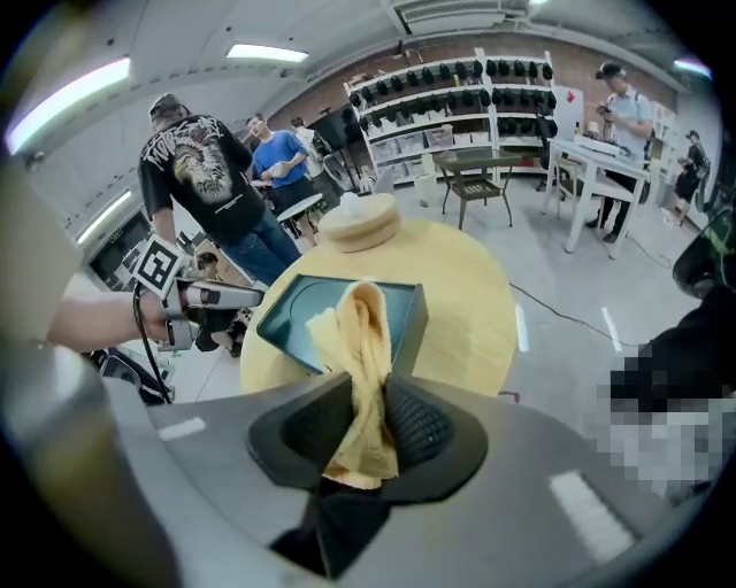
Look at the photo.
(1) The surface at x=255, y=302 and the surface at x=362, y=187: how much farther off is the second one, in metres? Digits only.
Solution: 2.63
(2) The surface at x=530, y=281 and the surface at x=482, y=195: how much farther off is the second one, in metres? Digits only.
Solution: 0.30
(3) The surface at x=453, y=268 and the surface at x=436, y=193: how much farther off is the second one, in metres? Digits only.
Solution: 1.75
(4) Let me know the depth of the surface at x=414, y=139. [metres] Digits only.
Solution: 2.28
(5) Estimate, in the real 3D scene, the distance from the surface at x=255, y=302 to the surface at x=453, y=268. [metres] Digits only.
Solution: 0.36
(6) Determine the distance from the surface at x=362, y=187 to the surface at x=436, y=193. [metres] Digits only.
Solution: 1.40
